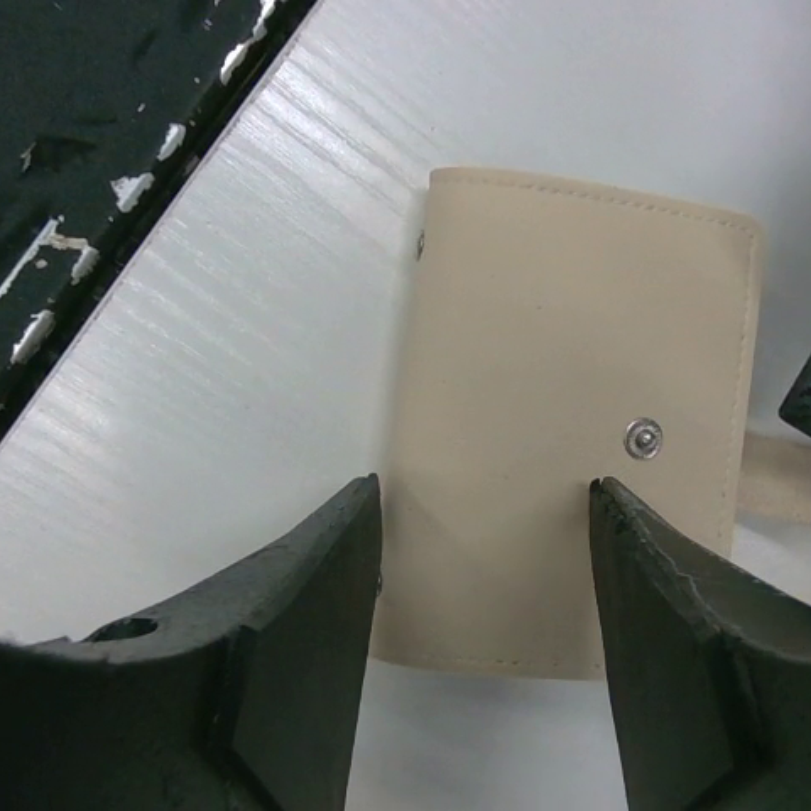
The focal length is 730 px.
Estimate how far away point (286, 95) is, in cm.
15.2
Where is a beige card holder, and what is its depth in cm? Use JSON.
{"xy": [582, 316], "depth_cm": 15.3}
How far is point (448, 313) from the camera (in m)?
0.150
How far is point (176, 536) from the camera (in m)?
0.152
